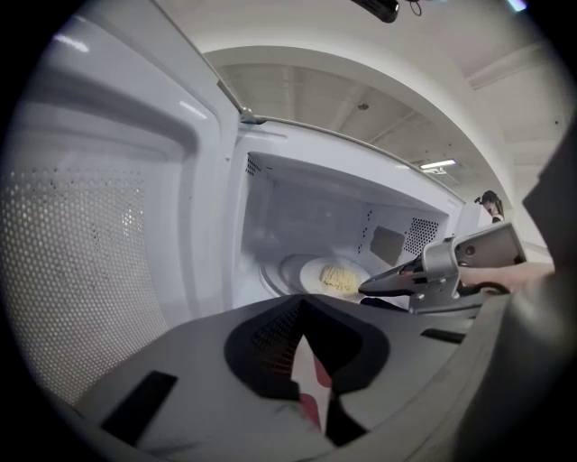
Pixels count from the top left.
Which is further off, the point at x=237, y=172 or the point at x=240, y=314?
Of the point at x=237, y=172 and the point at x=240, y=314, the one with the larger depth is the point at x=237, y=172.
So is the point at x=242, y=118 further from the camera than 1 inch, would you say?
yes
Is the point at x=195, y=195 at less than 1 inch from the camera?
no
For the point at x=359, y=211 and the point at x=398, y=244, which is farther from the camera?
Between the point at x=359, y=211 and the point at x=398, y=244, the one lying at greater depth is the point at x=359, y=211.
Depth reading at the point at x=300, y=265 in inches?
Looking through the camera, the point at x=300, y=265 is about 11.3 inches away.
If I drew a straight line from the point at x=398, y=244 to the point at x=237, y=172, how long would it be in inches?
Measured in 3D, the distance from the point at x=398, y=244 to the point at x=237, y=172 is 11.9 inches.
